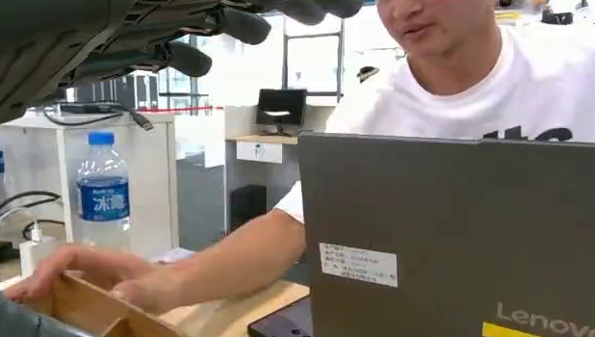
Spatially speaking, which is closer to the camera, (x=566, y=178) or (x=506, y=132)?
(x=566, y=178)

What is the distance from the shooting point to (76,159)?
52.6cm

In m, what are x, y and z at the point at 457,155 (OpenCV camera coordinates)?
(0.102, -0.008, 0.273)

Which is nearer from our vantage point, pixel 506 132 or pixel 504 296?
pixel 504 296

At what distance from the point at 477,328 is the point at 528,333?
0.03 m

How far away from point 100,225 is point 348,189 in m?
0.34

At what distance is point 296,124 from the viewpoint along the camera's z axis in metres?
2.93

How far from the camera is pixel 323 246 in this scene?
0.35m

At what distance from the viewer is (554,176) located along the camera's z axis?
0.25m

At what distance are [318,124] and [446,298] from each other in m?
2.77

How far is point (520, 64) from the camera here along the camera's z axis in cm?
52.2

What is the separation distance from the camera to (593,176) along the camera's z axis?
9.40 inches

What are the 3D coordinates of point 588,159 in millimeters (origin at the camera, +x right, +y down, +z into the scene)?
(159, -5, 238)

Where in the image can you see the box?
[107, 314]

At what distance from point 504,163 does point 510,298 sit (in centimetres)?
9.5

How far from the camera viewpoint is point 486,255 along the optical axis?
28.2 centimetres

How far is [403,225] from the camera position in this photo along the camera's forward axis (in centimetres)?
30.7
